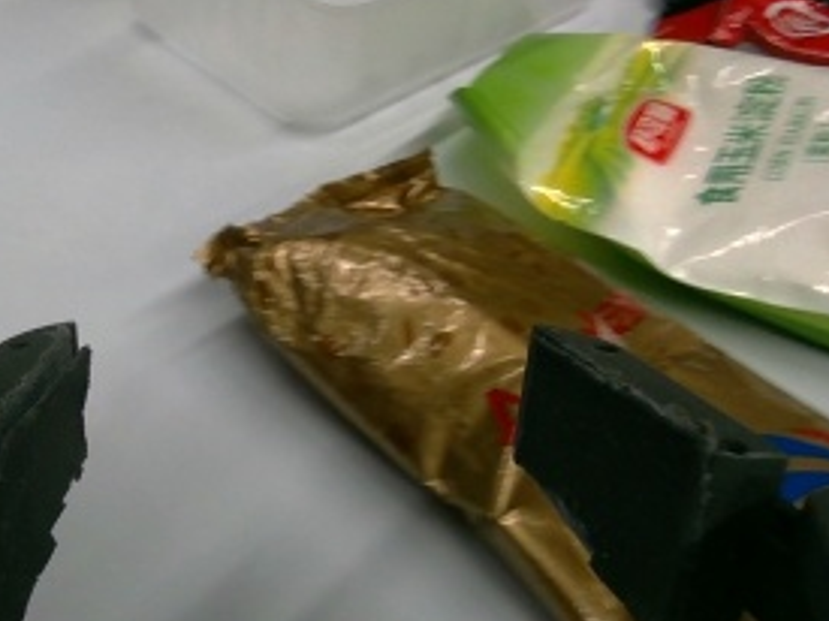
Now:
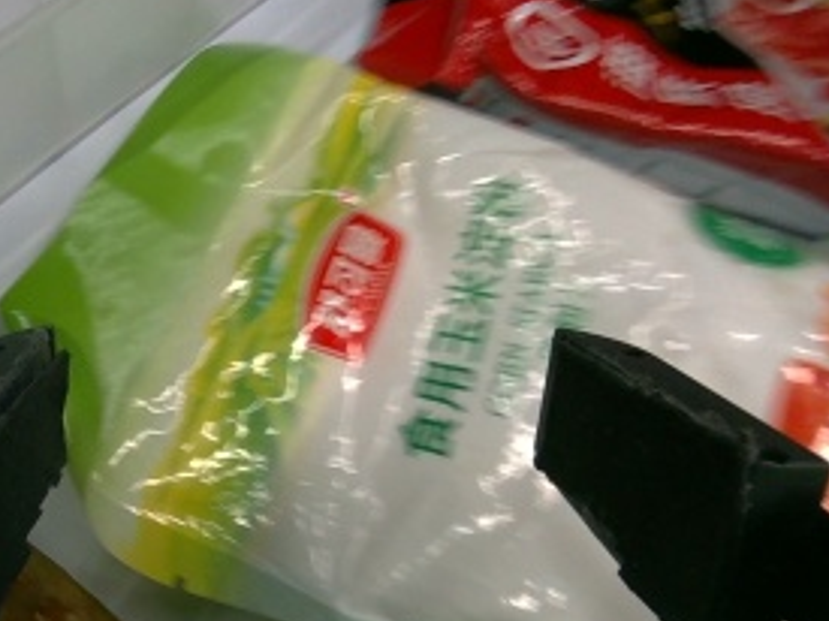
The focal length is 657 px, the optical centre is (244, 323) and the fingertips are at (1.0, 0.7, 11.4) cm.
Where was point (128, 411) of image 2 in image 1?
[521, 153]
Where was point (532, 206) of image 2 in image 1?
[793, 89]
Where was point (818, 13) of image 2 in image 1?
out of view
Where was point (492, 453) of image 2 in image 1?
[769, 196]
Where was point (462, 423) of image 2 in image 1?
[744, 187]
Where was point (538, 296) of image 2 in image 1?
[801, 131]
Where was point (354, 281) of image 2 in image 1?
[656, 128]
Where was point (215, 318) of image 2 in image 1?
[568, 126]
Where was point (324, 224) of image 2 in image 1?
[633, 100]
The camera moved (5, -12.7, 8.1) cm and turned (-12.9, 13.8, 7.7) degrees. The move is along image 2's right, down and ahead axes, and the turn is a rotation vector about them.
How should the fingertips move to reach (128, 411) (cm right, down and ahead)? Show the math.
In image 1: (521, 153)
Lens distortion: small
Corrected for the turn = (521, 153) rotated by (12.9, -13.8, -7.7) degrees = (330, -27)
Parallax in y = -27 − 411 = -438 px
Pixels from centre = -27 − 323 = -350 px
Depth = (focal length × move down − pixels from centre × move ahead) / parallax = (657 × (-12.7) − (-350) × 8.1) / (-438) = (-8343.9 − (-2835)) / (-438) = -5508.9 / (-438) = 12.6 cm
Right of the camera = (x − centre x) × depth / focal length = (128 − 244) × 12.6 / 657 = -2.2 cm
Down from the camera = (y − centre y) × depth / focal length = (411 − 323) × 12.6 / 657 = 1.7 cm
From the fingertips = (right, down, depth) − fingertips = (-2.2, 1.7, 12.6) − (1.0, 0.7, 11.4) = (-3.2, 1.0, 1.2) cm
Between the fingers? maybe
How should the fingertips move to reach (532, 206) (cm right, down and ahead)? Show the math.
In image 1: (793, 89)
Lens distortion: small
Corrected for the turn = (793, 89) rotated by (12.9, -13.8, -7.7) degrees = (568, -104)
Parallax in y = -104 − 206 = -310 px
Pixels from centre = -104 − 323 = -427 px
Depth = (focal length × move down − pixels from centre × move ahead) / parallax = (657 × (-12.7) − (-427) × 8.1) / (-310) = (-8343.9 − (-3458.7)) / (-310) = -4885.2 / (-310) = 15.8 cm
Right of the camera = (x − centre x) × depth / focal length = (532 − 244) × 15.8 / 657 = 6.9 cm
Down from the camera = (y − centre y) × depth / focal length = (206 − 323) × 15.8 / 657 = -2.8 cm
From the fingertips = (right, down, depth) − fingertips = (6.9, -2.8, 15.8) − (1.0, 0.7, 11.4) = (5.9, -3.5, 4.4) cm
Between the fingers? no
